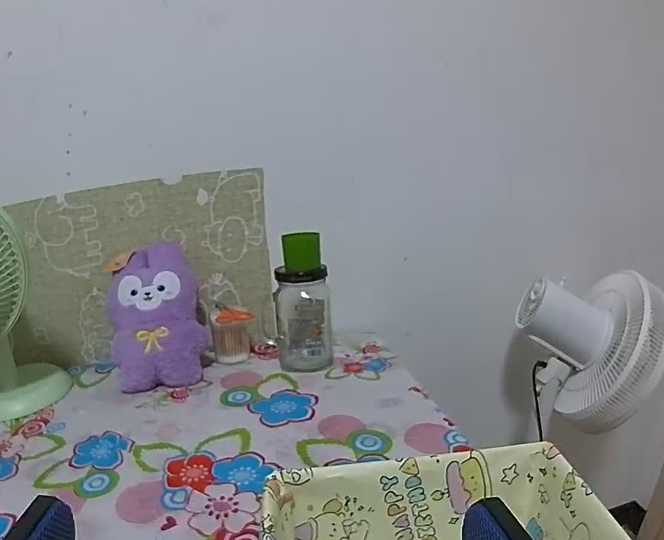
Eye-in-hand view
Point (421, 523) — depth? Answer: around 28.3 cm
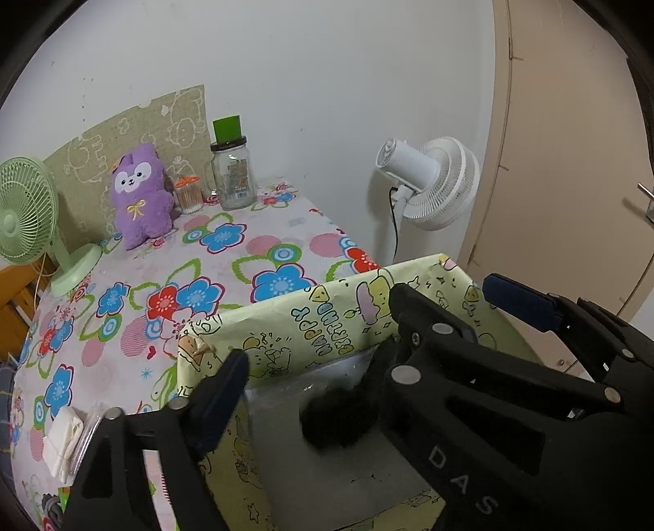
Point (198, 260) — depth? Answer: around 34.5 cm
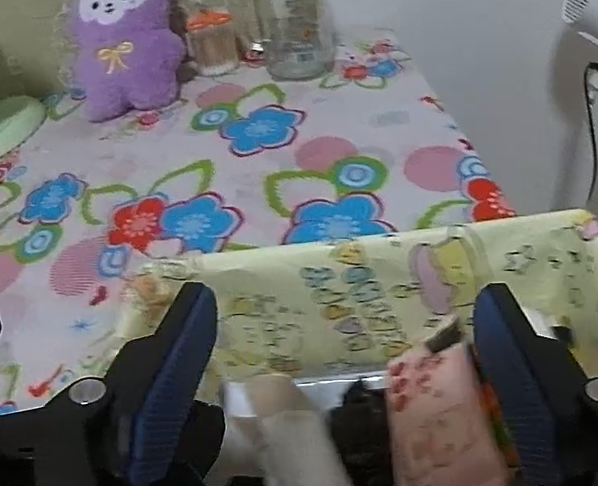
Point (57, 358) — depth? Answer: around 29.9 cm
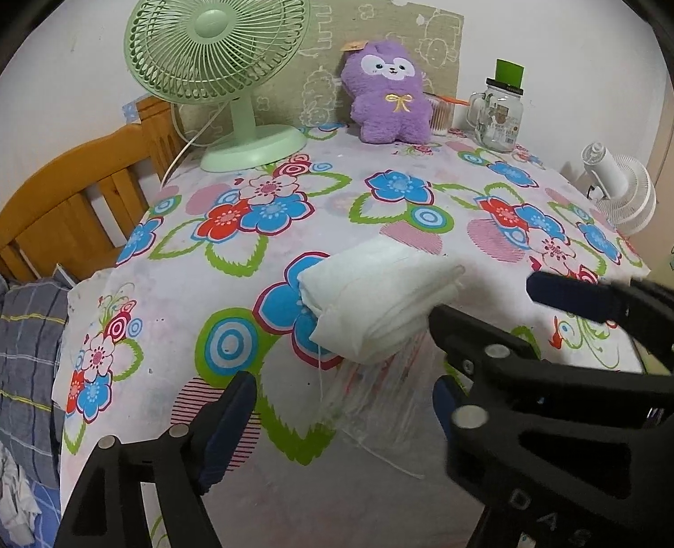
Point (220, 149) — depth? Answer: around 36.7 cm
